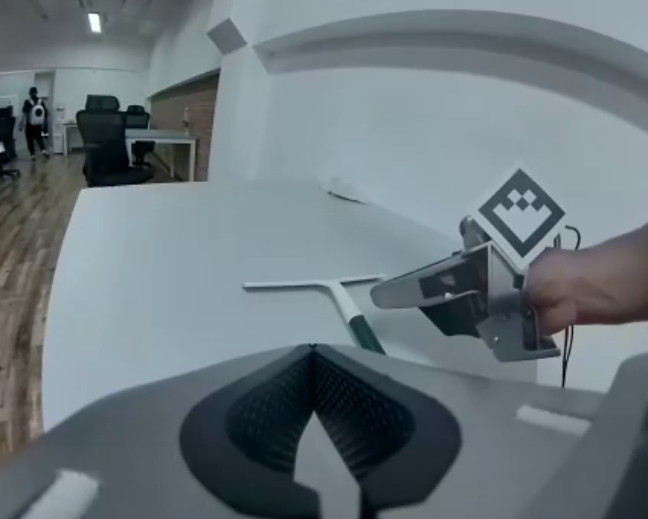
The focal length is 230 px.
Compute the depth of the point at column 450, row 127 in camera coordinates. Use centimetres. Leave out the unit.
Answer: 68.9
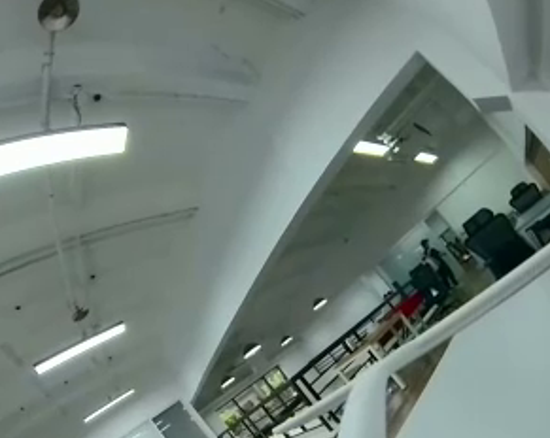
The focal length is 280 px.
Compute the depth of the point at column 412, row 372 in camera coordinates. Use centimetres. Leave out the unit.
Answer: 299.6
